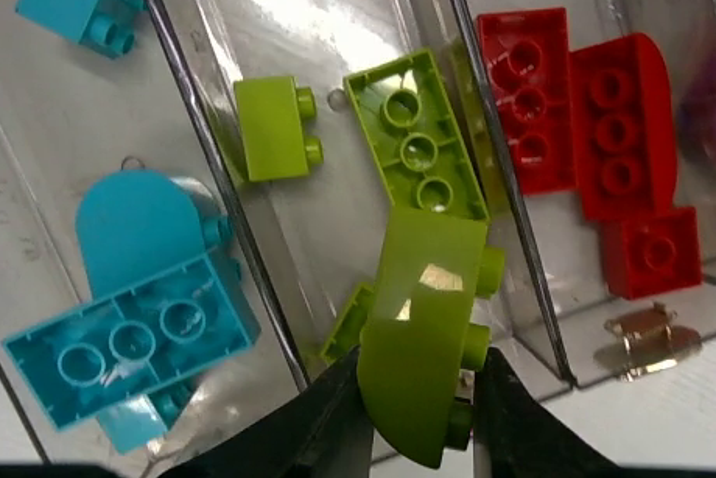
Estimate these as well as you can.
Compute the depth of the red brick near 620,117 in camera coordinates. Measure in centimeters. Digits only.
21.5
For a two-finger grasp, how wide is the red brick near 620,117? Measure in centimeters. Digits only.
3.5
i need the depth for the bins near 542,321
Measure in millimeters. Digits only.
195
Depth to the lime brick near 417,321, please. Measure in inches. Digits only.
4.4
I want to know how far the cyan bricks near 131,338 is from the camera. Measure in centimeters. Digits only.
17.7
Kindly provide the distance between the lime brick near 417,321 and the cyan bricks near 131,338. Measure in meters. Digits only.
0.108
